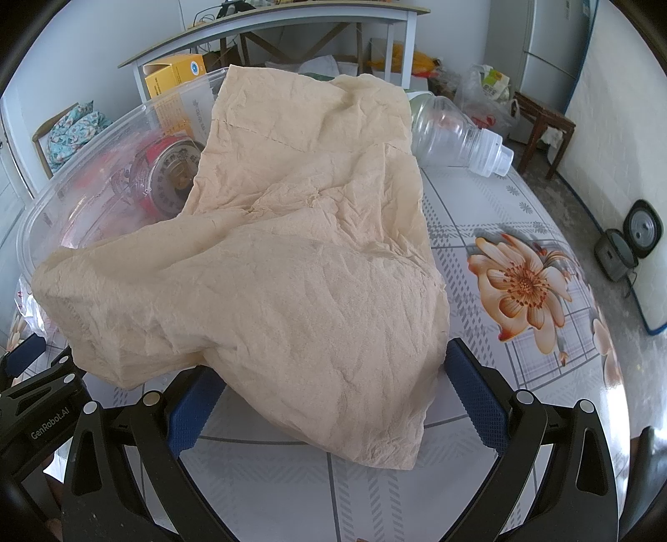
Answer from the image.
What's the distance to the spot at pixel (428, 435) from the camera position? -> Roughly 9.0 cm
Which is nearer in depth, the spot at pixel (455, 332) or the spot at pixel (313, 295)? -> The spot at pixel (313, 295)
distance from camera to the spot at pixel (139, 152)? -> Roughly 12.3 cm
What's the range from the camera to the spot at pixel (404, 72)? -> Roughly 64.4 cm
